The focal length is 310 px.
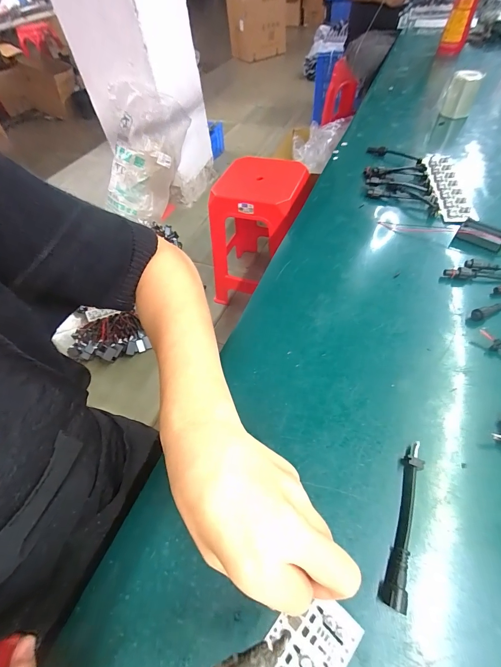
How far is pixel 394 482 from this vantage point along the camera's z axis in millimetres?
236

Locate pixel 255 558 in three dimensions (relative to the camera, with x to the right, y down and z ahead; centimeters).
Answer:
(0.2, 10.6, 14.3)

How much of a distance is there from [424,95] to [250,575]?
930 mm

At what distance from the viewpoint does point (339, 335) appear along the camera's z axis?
0.317 m

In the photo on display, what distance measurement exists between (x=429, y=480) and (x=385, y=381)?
0.085m

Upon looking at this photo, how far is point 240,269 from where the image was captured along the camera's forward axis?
1.450 m

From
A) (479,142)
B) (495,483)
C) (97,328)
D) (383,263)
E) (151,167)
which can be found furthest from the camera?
(151,167)

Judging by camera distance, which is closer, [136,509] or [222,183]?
[136,509]

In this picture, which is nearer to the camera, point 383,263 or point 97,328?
point 383,263

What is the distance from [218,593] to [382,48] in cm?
195.1

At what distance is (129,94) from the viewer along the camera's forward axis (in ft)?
4.432

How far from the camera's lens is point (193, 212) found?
5.960ft

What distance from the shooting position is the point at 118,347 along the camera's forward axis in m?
1.125

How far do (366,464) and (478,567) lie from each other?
0.088 m

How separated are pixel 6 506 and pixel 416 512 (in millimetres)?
282

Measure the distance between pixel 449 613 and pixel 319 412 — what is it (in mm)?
147

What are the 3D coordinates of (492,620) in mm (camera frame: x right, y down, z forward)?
(148, 176, 187)

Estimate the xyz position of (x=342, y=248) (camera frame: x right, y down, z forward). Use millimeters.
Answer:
(115, -106, 381)

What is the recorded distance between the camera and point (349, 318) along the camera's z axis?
33.0 cm

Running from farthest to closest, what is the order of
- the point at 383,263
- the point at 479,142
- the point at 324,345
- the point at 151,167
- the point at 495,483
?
the point at 151,167 > the point at 479,142 > the point at 383,263 > the point at 324,345 > the point at 495,483

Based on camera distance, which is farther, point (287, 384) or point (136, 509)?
point (287, 384)

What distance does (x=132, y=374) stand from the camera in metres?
1.195

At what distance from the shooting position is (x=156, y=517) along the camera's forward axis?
232 millimetres
